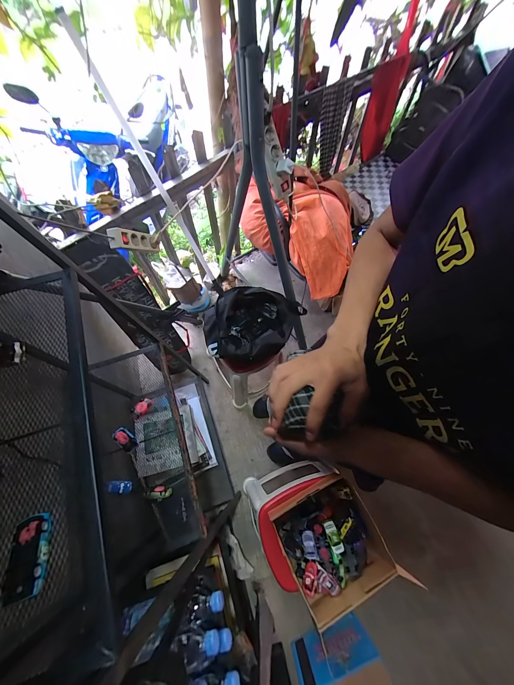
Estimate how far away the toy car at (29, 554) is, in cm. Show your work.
Edge pixels: (39, 513), (18, 602)
True span ≈ 10.4 cm
Span in pixels = √((39 − 18)² + (602 − 513)²) = 91 px
Focal length ≈ 250 px
Depth = focal length × true span ÷ span in pixels = 250 × 10.4 ÷ 91 = 28.6 cm
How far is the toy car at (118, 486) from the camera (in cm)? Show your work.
Edge pixels: (107, 487), (133, 487)
True span ≈ 6.7 cm
Span in pixels = 133 − 107 = 26 px
Depth = focal length × true span ÷ span in pixels = 250 × 6.7 ÷ 26 = 64.4 cm
